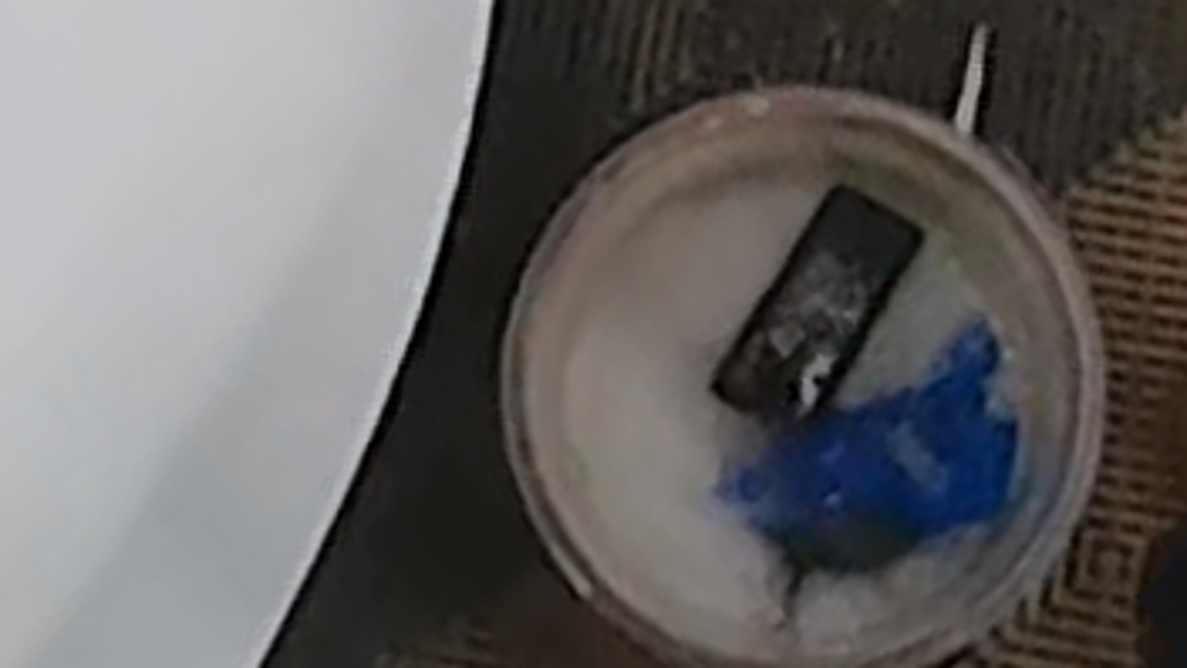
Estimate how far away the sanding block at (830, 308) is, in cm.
138.3
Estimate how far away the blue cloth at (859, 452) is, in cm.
137.8
